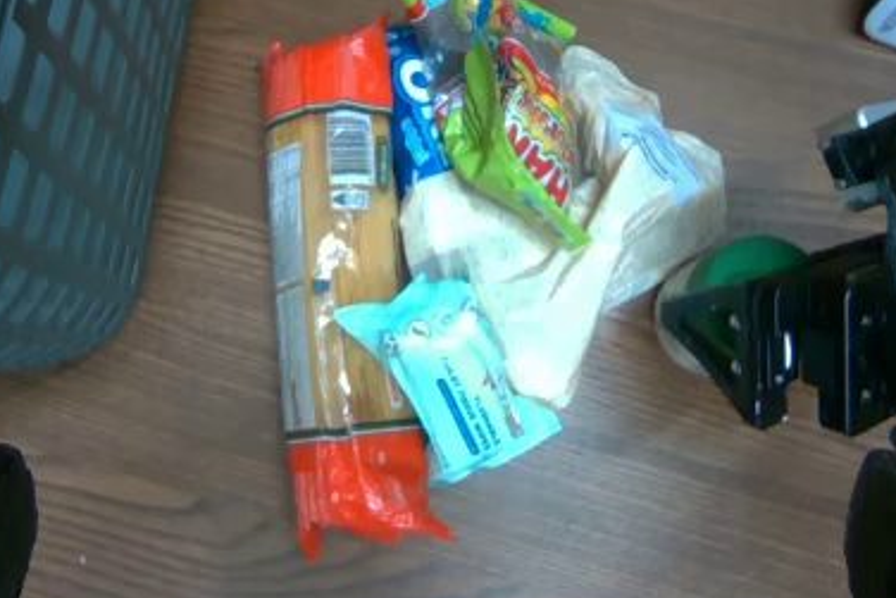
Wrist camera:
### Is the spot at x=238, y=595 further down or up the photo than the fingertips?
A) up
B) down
B

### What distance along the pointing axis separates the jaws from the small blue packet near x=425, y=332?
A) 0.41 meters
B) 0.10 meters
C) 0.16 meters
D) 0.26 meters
D

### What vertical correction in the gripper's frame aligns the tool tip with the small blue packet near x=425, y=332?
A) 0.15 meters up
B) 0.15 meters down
B

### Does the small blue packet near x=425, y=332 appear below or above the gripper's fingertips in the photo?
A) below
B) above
B

